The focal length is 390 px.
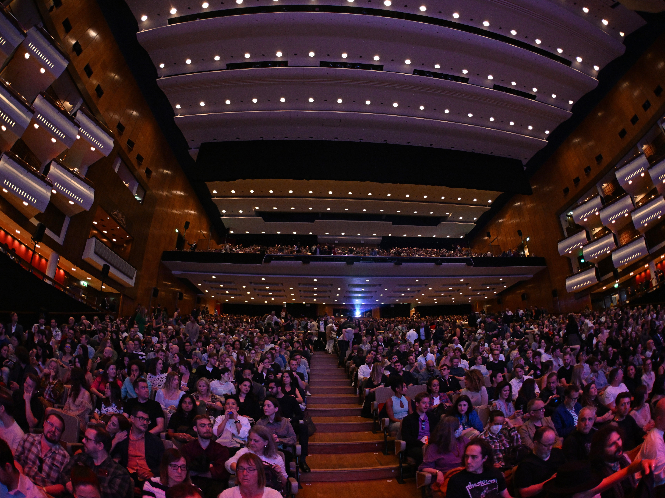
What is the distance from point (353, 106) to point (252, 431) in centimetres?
1626

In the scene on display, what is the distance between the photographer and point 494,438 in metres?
3.60

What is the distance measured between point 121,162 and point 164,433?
48.4 ft

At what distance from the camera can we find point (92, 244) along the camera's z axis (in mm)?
13820

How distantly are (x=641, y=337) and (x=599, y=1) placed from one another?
1160cm

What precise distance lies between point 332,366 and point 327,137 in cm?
1258

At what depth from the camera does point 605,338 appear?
9.37m

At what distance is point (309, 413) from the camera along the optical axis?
627cm

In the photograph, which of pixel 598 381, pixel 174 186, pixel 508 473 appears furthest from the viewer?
pixel 174 186

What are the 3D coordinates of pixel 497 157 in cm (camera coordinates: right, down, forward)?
(845, -469, 2020)

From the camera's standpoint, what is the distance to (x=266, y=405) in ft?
13.0

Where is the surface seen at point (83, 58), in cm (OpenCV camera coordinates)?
(-802, -616, 1272)

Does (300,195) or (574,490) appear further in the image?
(300,195)

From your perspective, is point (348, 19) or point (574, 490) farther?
point (348, 19)

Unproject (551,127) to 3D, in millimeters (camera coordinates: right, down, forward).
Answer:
(10217, -5680, 18359)

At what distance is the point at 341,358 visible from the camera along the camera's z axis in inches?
398

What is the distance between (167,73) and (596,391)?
17121mm

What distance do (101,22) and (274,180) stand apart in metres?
10.7

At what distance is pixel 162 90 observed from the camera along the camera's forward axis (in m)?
16.4

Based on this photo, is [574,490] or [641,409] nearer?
[574,490]

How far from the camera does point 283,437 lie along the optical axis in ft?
13.2

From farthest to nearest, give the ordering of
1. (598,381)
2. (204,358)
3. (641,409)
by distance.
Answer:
1. (204,358)
2. (598,381)
3. (641,409)

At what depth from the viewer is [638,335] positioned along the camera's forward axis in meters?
8.07
